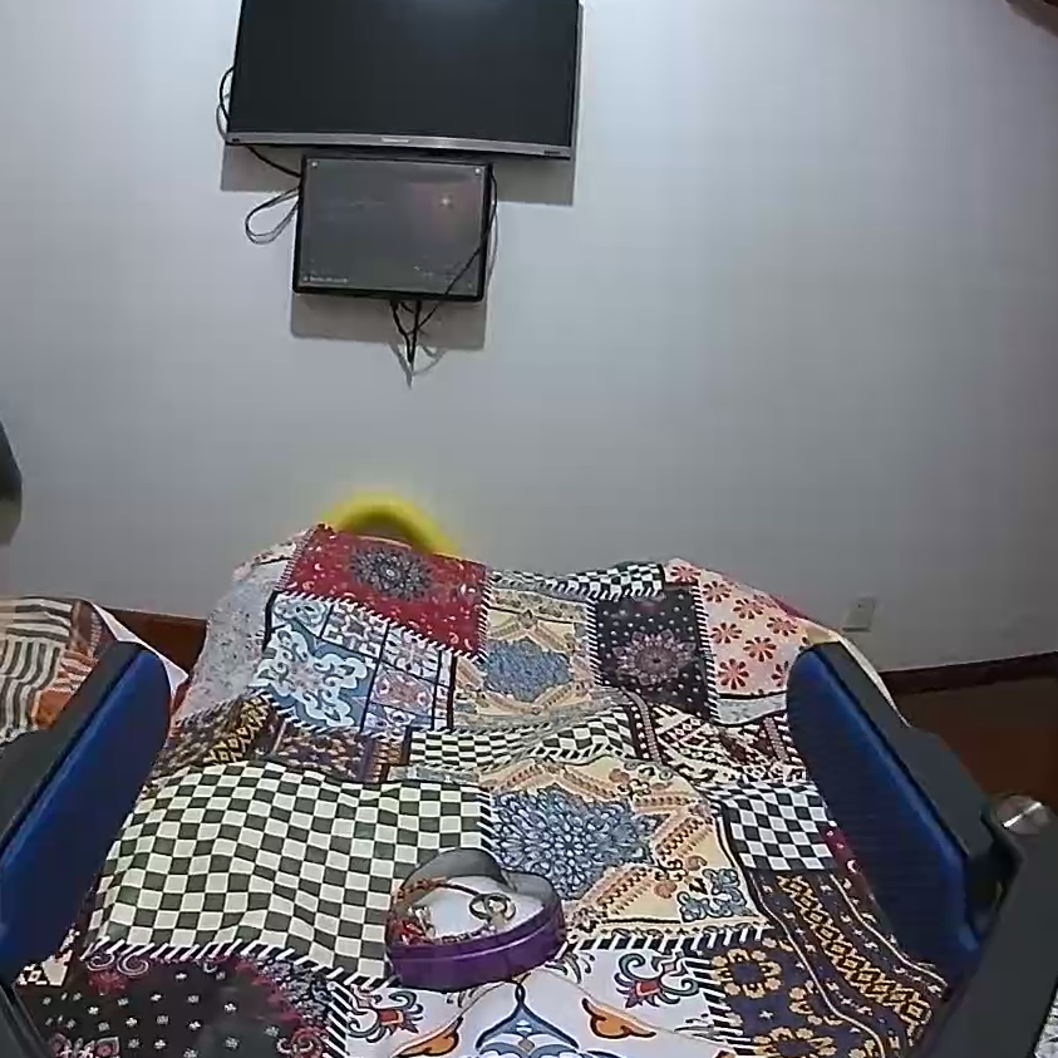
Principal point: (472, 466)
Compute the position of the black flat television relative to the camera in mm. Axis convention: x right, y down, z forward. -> (-155, -796, 1470)
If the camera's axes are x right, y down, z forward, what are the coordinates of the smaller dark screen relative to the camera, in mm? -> (-177, -421, 1526)
